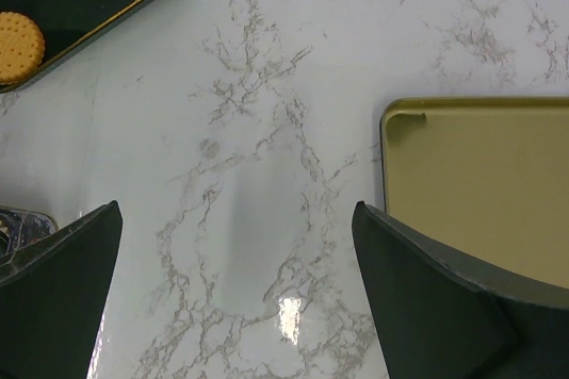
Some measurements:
from the camera's view, the orange cookie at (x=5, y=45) is, relative to the gold tray at (x=484, y=172), on the left.
Considering only the image's vertical axis, the way the orange cookie lies from the gold tray at (x=484, y=172) is up.
